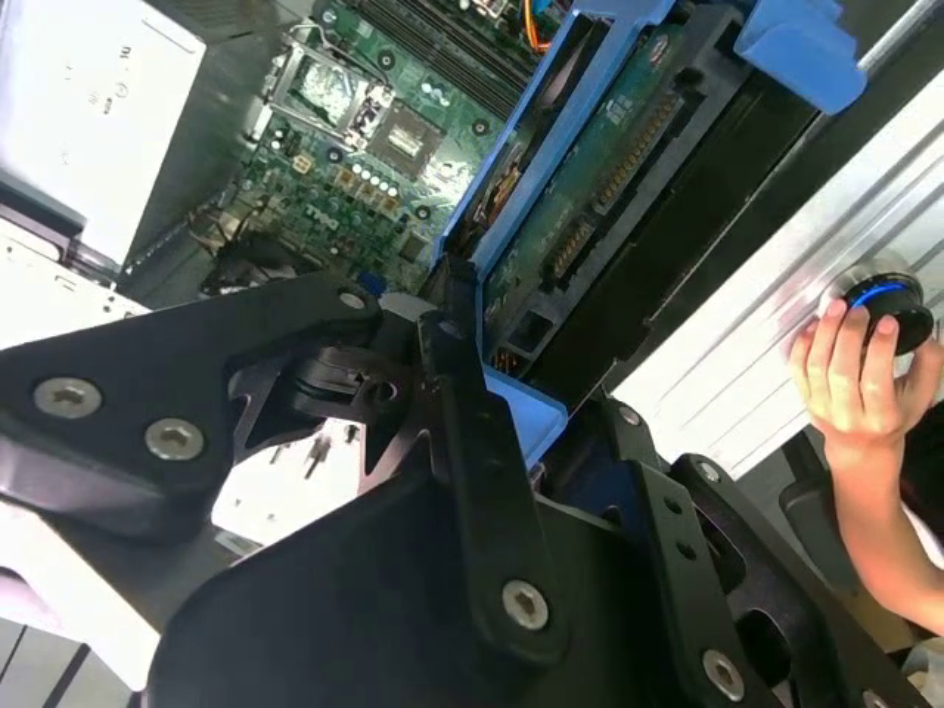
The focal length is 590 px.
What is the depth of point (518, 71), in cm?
37.3
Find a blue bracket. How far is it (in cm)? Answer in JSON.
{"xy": [794, 40], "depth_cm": 8.7}
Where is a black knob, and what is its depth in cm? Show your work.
Location: (890, 294)
Edges: (873, 275), (915, 347)
Size in the image = sqrt((915 - 873)^2 + (347 - 275)^2) = 83 px
Real size ≈ 6.1 cm
Distance = focal length * real size / size in the image = 590 * 6.1 / 83 = 43.4 cm
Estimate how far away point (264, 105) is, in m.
0.395
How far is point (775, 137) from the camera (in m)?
0.098
